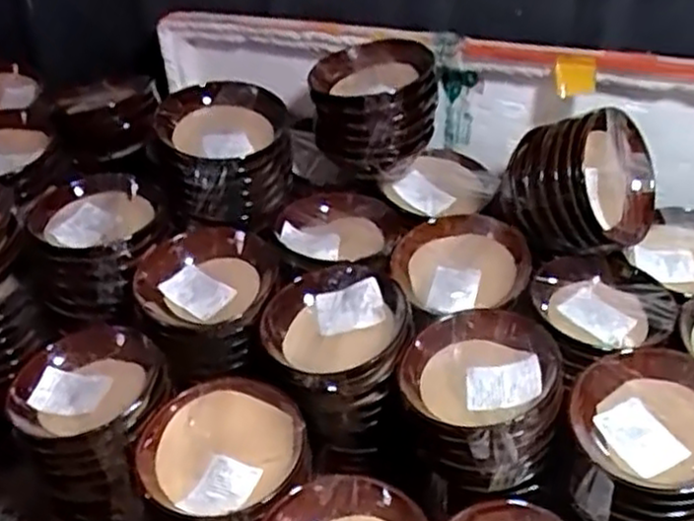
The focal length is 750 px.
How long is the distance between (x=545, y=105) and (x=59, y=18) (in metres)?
0.74

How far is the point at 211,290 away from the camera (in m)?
0.79

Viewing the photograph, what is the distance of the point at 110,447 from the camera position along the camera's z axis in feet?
2.22

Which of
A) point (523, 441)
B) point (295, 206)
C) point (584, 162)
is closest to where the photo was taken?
point (523, 441)

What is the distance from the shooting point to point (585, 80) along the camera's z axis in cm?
83.4

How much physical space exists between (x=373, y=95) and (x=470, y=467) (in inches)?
15.49

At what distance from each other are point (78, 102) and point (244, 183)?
1.040 ft

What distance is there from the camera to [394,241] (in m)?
0.81

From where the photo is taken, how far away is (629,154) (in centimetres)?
79.0

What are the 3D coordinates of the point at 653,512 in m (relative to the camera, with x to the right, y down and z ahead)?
(0.246, 0.203, 0.591)

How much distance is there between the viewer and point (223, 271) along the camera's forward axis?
2.616 feet

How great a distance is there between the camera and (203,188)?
780 mm

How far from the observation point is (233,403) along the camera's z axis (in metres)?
0.70

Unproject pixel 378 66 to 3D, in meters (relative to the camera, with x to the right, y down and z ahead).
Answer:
(0.037, -0.231, 0.889)

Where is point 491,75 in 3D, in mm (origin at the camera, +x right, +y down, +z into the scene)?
(172, -220, 885)

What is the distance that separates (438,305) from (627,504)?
26.7 cm

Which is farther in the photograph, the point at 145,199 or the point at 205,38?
the point at 205,38

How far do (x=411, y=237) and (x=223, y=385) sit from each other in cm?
26.4

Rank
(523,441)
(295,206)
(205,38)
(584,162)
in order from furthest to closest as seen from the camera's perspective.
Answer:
(205,38) → (295,206) → (584,162) → (523,441)

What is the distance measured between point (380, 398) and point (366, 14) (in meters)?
0.59

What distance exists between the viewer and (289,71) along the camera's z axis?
3.322 feet

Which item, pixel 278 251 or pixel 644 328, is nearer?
pixel 644 328

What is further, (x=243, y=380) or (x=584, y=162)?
(x=584, y=162)
